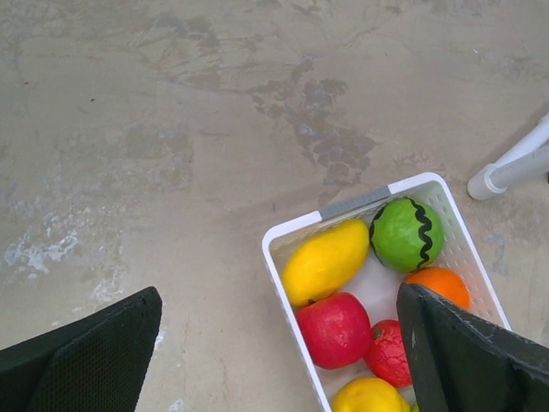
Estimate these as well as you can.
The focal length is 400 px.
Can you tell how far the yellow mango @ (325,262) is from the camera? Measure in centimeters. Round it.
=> About 40 cm
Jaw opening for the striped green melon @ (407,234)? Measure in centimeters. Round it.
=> About 8 cm
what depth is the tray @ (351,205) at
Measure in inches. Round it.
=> About 15 in
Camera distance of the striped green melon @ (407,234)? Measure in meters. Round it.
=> About 0.40 m
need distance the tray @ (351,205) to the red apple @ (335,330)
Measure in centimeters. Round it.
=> About 12 cm
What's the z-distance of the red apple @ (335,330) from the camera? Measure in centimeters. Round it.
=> About 37 cm
